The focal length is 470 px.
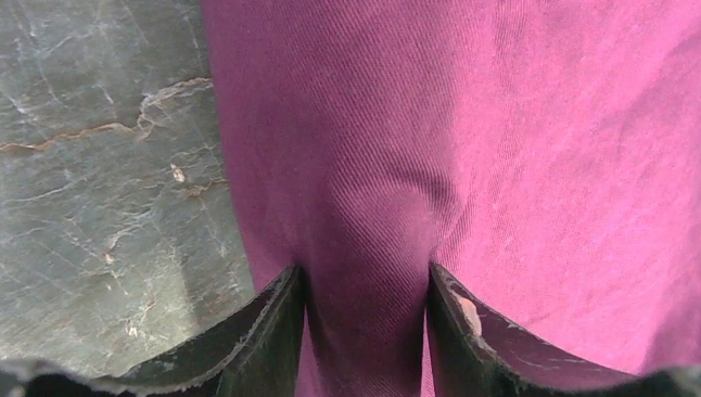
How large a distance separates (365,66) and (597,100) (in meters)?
0.135

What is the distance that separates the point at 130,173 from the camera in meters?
0.141

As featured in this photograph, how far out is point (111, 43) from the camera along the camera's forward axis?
0.130 meters

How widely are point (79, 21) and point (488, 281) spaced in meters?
0.170

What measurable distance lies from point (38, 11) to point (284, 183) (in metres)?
0.074

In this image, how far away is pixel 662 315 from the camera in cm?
27.0

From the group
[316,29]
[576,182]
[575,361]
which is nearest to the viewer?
[575,361]

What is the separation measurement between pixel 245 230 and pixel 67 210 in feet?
0.166

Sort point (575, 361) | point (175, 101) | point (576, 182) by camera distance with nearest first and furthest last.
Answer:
1. point (575, 361)
2. point (175, 101)
3. point (576, 182)

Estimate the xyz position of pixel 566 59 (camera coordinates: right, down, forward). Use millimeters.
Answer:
(89, -57, 190)

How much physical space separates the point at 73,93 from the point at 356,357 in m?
0.105

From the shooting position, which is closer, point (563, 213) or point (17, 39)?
point (17, 39)

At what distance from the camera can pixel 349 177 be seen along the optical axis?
12.5 cm

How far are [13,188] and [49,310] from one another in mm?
38

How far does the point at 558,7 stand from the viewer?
0.180 m

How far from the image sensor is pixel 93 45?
0.421 ft

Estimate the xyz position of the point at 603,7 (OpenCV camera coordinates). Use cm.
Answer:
(10.3, -7.8, 18.8)

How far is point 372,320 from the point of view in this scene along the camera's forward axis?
130 mm

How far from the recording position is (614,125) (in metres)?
0.213

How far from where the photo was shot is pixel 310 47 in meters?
0.120

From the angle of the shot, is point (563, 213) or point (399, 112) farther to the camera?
point (563, 213)

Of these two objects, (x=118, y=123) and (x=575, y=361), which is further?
(x=118, y=123)

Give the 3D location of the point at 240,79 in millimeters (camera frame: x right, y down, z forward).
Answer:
(-31, -33, 134)
